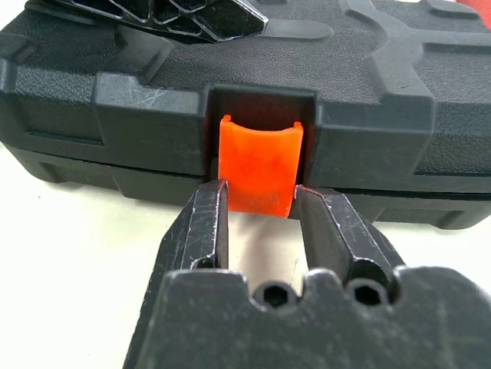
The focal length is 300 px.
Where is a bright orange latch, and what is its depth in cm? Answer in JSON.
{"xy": [258, 161], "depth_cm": 10.0}
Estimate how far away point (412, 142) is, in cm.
9.2
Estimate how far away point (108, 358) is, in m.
0.10
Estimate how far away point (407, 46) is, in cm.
11.9
